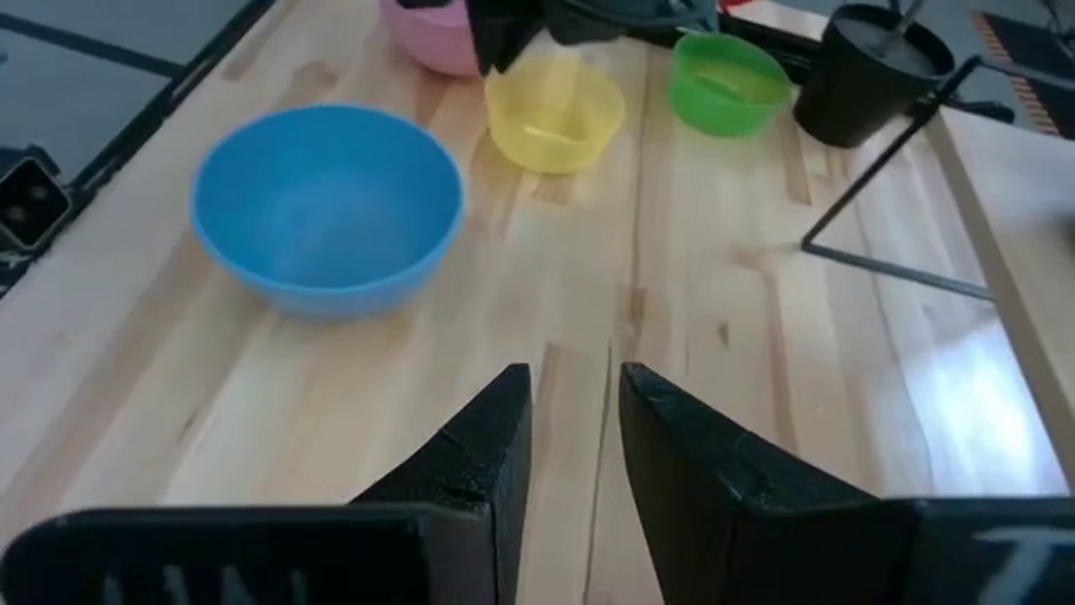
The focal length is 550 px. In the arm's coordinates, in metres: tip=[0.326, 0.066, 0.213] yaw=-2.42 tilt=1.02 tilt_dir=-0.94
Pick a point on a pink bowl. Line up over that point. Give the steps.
Pink bowl: pixel (430, 31)
Where the gripper would land: (490, 598)
Gap right in the image: about -0.078 m
Gap up in the image: about 0.396 m
Image right, in the arm's axes = (cos(yaw), sin(yaw)) = (cos(-2.42), sin(-2.42)) = (-0.751, -0.661)
Image up, in the arm's axes = (-sin(yaw), cos(yaw)) = (0.661, -0.751)
Move = gap right * image right + gap up * image up = -0.078 * (-0.751, -0.661) + 0.396 * (0.661, -0.751) = (0.320, -0.246) m
Goal = tip + move = (0.326, 0.066) + (0.320, -0.246) = (0.646, -0.180) m
Distance to move = sqrt(0.320^2 + (-0.246)^2) = 0.404 m
Already lined up (within 0.02 m)? 0.404 >= 0.02, so no
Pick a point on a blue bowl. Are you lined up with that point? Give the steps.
Blue bowl: pixel (326, 210)
Where the gripper would land: (490, 598)
Gap right in the image: about -0.130 m
Gap up in the image: about 0.233 m
Image right, in the arm's axes = (cos(yaw), sin(yaw)) = (cos(-2.42), sin(-2.42)) = (-0.751, -0.661)
Image up, in the arm's axes = (-sin(yaw), cos(yaw)) = (0.661, -0.751)
Move = gap right * image right + gap up * image up = -0.130 * (-0.751, -0.661) + 0.233 * (0.661, -0.751) = (0.252, -0.089) m
Goal = tip + move = (0.326, 0.066) + (0.252, -0.089) = (0.578, -0.023) m
Distance to move = sqrt(0.252^2 + (-0.089)^2) = 0.267 m
Lined up (within 0.02 m)? 0.267 >= 0.02, so no
